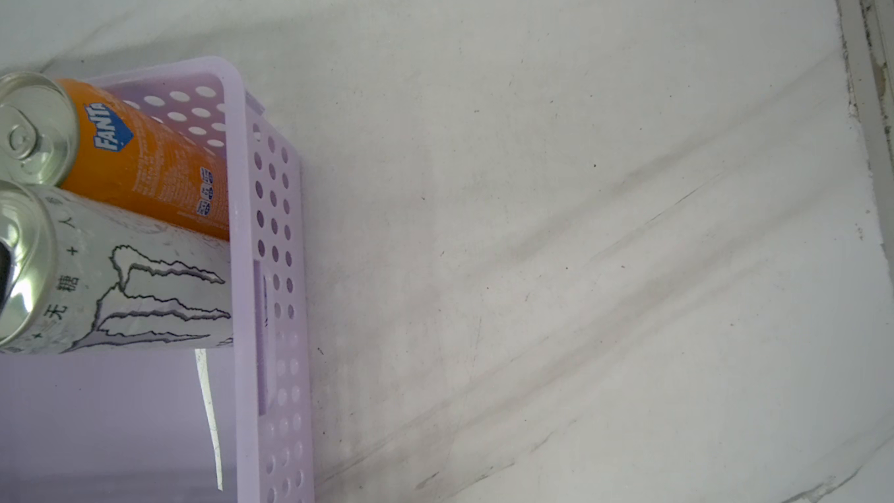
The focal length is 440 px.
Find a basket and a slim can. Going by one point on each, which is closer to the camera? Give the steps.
Basket: pixel (44, 498), depth: about 29.5 cm
Slim can: pixel (44, 272), depth: about 14.5 cm
Depths: 14.5 < 29.5
Closer: slim can
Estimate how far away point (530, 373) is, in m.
0.264
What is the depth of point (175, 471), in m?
0.286
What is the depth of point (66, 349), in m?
0.162
